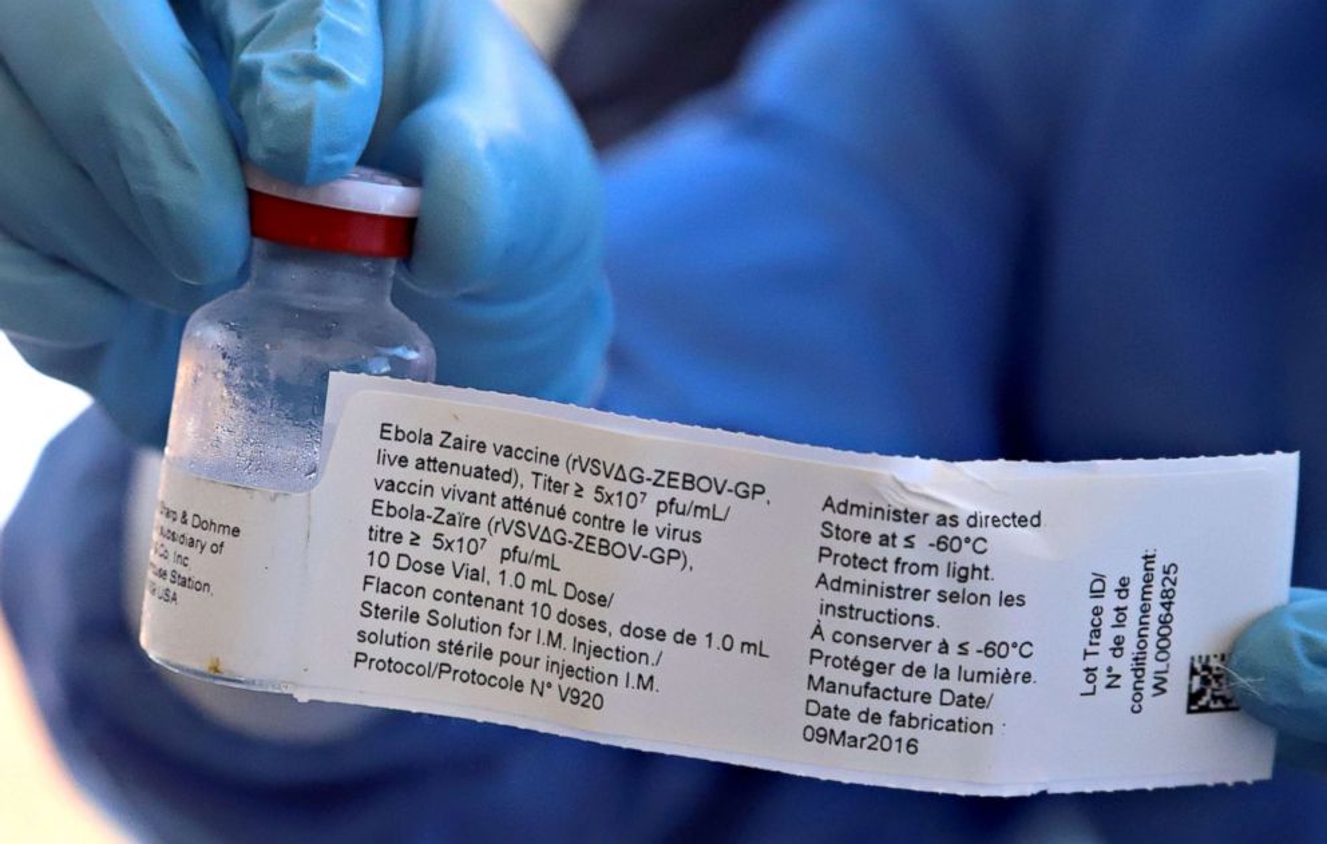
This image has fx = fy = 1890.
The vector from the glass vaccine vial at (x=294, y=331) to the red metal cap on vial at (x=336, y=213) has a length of 2 cm.
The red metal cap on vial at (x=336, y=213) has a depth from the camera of 22 cm.
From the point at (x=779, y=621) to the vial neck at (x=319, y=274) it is 7 cm.
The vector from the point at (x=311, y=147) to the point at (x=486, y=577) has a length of 6 cm.
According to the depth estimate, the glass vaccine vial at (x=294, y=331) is 23 cm from the camera.
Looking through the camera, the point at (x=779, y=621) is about 23 cm away.
